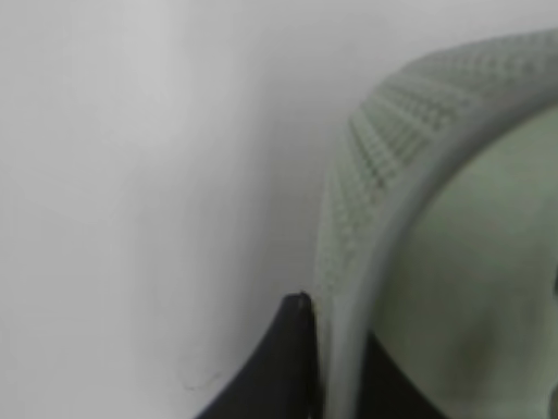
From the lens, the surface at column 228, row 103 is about 8.8 inches away.
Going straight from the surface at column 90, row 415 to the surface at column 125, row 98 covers 6.0 inches.
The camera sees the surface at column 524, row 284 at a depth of 7.7 inches.
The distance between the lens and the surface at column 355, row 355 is 3.6 inches.
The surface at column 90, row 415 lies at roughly 10.4 inches from the camera.
